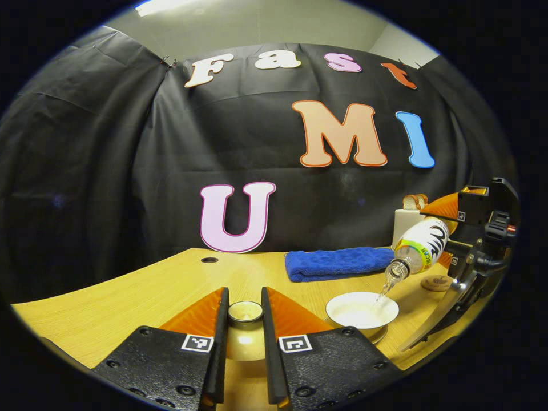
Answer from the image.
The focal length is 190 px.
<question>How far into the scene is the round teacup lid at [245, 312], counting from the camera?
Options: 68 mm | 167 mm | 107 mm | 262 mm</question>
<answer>107 mm</answer>
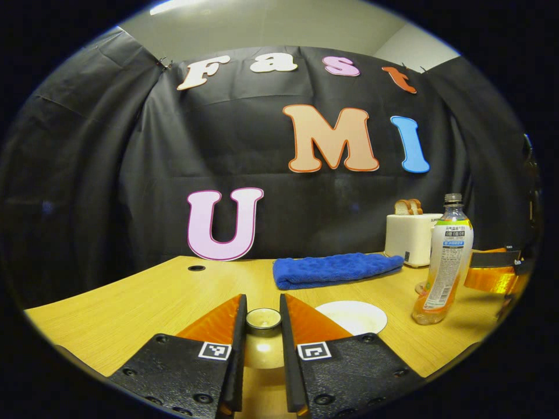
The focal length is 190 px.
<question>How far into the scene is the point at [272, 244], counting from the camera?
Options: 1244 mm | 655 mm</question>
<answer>655 mm</answer>
